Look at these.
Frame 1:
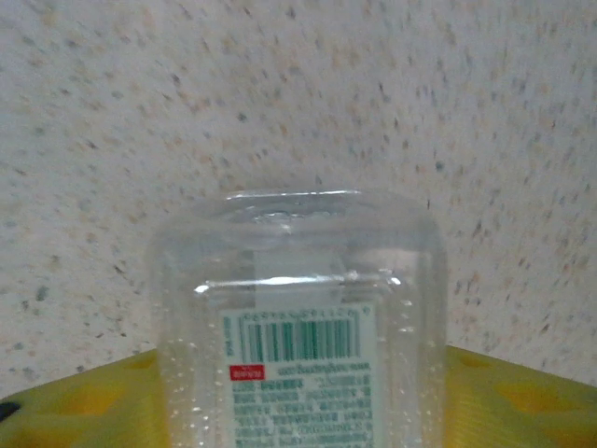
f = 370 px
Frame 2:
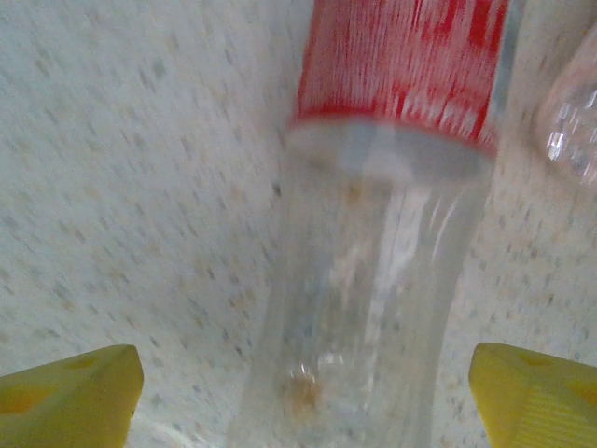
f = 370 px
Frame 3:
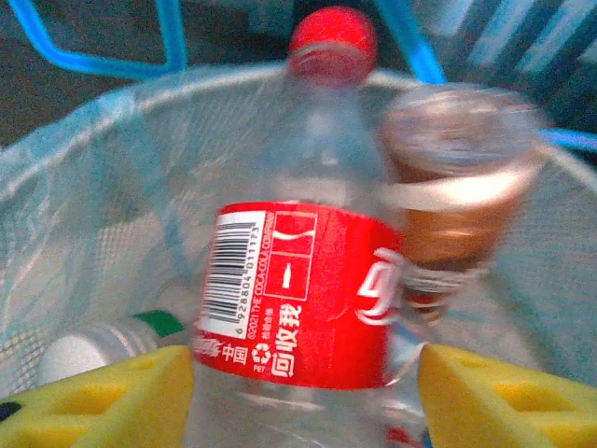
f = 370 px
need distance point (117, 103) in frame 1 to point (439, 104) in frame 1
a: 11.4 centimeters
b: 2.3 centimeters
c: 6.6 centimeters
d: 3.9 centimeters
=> a
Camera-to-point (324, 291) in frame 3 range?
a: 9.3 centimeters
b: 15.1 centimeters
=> a
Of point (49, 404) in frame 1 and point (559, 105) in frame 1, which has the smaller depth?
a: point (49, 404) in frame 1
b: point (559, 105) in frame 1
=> a
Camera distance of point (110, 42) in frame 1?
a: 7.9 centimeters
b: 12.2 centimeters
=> b
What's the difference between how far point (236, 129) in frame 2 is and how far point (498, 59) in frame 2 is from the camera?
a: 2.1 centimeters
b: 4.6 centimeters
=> b
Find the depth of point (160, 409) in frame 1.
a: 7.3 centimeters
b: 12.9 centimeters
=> a
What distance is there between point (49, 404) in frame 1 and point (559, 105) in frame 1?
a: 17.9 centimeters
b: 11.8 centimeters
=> a
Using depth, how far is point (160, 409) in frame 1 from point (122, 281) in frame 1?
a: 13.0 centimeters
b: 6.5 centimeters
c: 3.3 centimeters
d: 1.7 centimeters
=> b
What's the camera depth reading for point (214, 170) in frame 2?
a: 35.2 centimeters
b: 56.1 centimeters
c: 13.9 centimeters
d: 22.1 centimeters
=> c
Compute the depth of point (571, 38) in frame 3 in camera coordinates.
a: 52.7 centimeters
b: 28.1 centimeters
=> b
